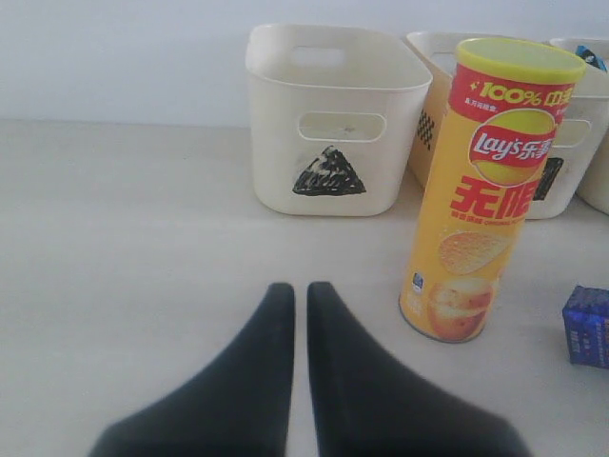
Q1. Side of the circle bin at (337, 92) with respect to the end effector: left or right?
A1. right

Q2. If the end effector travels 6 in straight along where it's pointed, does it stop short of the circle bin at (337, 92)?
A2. yes

